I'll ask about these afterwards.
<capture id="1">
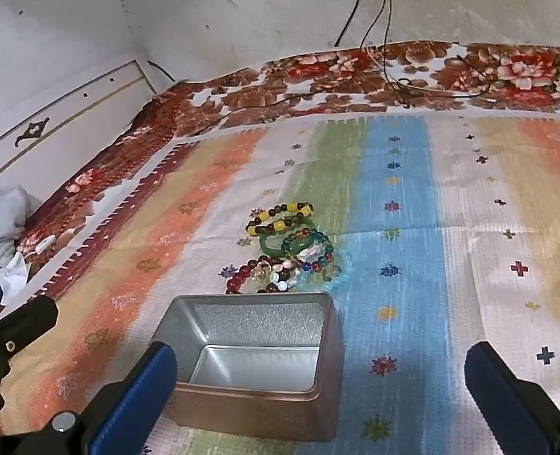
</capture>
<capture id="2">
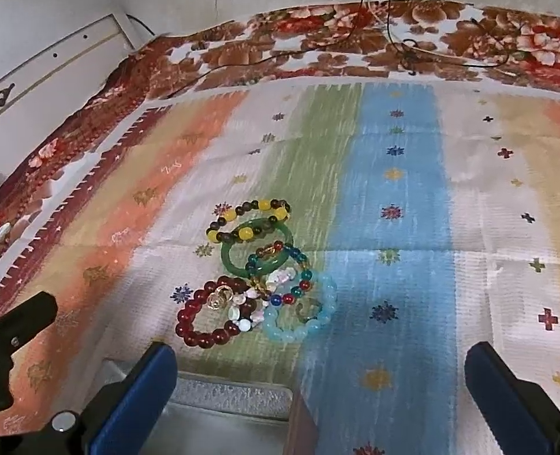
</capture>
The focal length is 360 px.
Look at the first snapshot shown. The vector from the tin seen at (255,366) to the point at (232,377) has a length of 2.4 cm.
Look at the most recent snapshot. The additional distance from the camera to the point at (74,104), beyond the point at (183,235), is 54.2 cm.
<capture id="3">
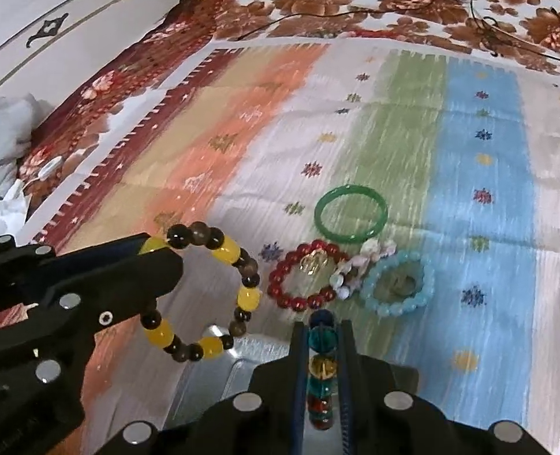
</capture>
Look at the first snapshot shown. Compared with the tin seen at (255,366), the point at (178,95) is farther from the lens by 88.8 cm.
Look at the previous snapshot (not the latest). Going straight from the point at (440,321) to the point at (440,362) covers 3.6 cm.
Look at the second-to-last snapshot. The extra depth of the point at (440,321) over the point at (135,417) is 16.9 cm.
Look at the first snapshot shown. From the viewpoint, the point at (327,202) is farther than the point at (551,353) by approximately 27.8 cm.
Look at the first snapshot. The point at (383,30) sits 98.5 cm from the camera.
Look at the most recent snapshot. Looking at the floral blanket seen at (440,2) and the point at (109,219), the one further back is the floral blanket seen at (440,2).
